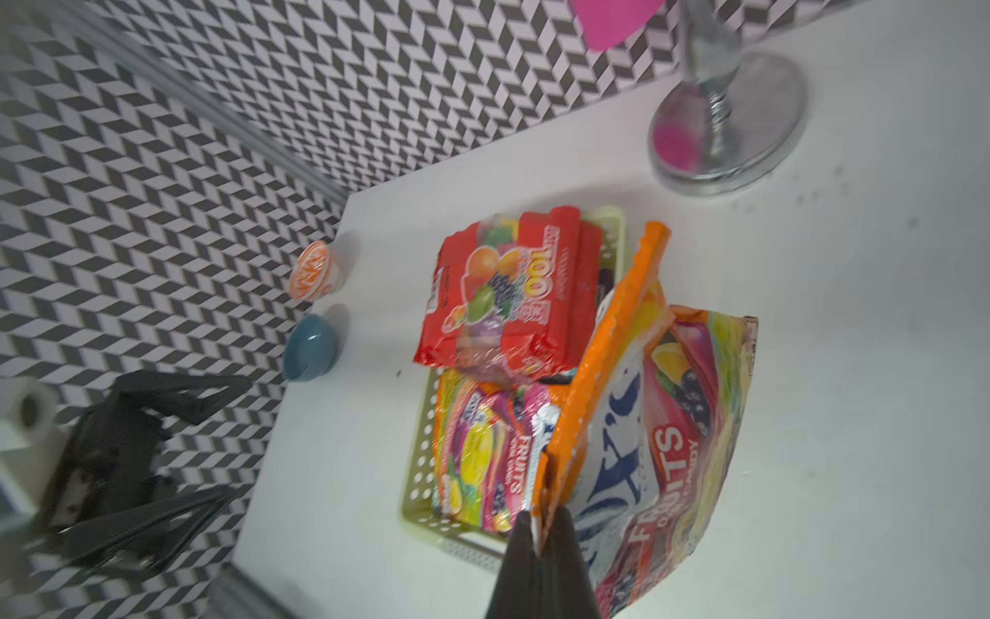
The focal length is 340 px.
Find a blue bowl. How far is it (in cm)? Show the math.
Pixel: (307, 359)
Opposite edges: (310, 314), (310, 379)
Size in the image = 379 - 314 = 65 px
Real size ≈ 11.2 cm
Depth = focal length * real size / size in the image = 340 * 11.2 / 65 = 58.6 cm
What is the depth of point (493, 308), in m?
0.303
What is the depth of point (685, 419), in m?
0.118
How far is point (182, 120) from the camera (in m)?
0.583
